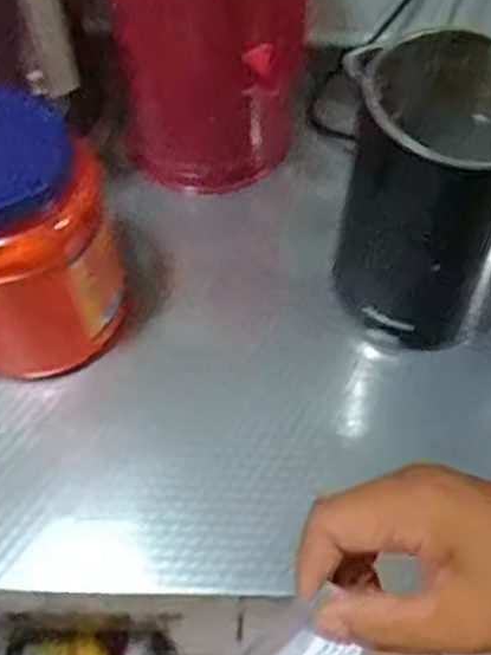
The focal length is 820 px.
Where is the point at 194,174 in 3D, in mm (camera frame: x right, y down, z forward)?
(-46, -139, 741)

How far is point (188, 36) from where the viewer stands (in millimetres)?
630

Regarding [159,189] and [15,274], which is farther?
[159,189]

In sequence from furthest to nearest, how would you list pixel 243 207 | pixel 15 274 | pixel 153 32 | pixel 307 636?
pixel 243 207 → pixel 153 32 → pixel 15 274 → pixel 307 636

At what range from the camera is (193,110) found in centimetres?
69.2

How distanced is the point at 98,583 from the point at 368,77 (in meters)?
0.483

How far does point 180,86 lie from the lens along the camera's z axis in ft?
2.212

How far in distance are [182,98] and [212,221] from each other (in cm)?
11.9

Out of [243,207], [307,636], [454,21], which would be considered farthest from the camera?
[454,21]

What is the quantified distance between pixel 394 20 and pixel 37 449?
56.6 cm

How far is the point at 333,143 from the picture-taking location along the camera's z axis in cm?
75.4

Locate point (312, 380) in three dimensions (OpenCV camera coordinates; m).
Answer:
(0.059, 0.045, 0.716)

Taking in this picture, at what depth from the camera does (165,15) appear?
0.625 m

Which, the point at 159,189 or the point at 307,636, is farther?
the point at 159,189

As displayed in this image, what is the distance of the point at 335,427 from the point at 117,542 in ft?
0.692

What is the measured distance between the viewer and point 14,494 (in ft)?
2.330

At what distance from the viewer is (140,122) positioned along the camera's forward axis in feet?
2.352

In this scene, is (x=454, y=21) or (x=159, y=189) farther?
(x=454, y=21)

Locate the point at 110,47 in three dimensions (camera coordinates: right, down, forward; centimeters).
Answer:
(-11.1, -23.0, 67.0)

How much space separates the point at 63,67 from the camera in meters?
0.612

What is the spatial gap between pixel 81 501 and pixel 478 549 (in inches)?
18.25

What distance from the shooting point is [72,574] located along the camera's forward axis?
732 mm

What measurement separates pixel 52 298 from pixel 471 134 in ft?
1.061
